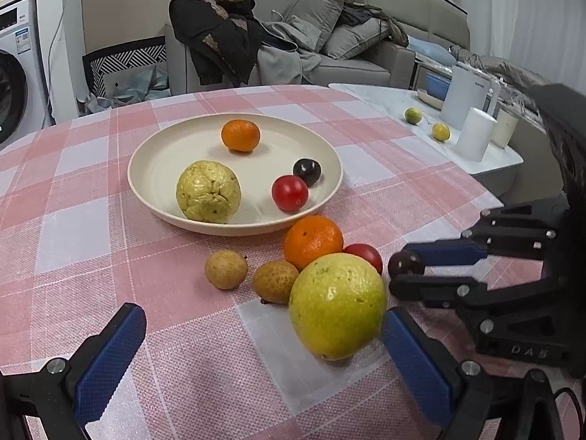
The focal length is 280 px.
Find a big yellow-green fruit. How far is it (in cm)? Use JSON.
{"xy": [338, 297], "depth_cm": 12.0}
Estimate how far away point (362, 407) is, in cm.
12.3
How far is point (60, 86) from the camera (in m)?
0.919
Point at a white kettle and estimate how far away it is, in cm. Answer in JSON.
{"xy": [470, 88], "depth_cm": 63.6}
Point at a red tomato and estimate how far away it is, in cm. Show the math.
Location: (289, 191)
Edges: (272, 193), (308, 193)
Span in pixels = 308 - 272 = 36 px
True span ≈ 2.8 cm
Depth = focal length * true span / span in pixels = 280 * 2.8 / 36 = 21.8 cm
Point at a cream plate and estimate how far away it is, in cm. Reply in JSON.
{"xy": [156, 164], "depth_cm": 26.3}
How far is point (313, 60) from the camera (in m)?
1.156
